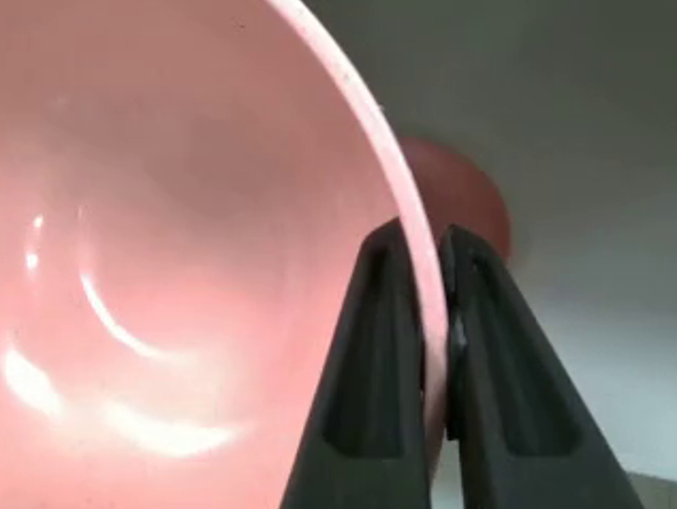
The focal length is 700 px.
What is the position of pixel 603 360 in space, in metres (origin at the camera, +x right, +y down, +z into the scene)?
(0.132, 0.053, 0.340)

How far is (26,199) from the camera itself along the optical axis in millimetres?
171

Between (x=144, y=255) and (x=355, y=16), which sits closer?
(x=144, y=255)

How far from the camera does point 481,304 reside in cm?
10.0

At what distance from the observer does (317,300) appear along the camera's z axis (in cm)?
15.6

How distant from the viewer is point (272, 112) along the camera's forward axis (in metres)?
0.145

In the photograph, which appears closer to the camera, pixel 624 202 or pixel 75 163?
pixel 75 163

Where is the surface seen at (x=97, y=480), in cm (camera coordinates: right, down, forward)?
(-5.7, 5.3, 16.6)

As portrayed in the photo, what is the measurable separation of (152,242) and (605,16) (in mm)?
454

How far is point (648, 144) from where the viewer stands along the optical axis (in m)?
0.427

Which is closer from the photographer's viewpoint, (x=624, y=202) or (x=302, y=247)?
(x=302, y=247)

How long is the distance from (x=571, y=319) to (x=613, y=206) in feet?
0.279

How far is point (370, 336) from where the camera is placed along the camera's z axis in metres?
0.094

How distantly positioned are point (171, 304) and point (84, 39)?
6.4 cm

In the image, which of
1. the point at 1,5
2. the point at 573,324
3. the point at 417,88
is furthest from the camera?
the point at 417,88

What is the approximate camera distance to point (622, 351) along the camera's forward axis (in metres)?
0.341

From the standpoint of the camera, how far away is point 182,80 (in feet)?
0.491

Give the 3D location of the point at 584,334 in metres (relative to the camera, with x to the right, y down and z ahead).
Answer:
(0.126, 0.042, 0.351)

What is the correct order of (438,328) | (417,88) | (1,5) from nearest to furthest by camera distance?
(438,328), (1,5), (417,88)

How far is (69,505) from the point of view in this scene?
162mm

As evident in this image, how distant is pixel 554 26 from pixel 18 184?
445 mm

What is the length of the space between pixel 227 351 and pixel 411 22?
0.432 metres
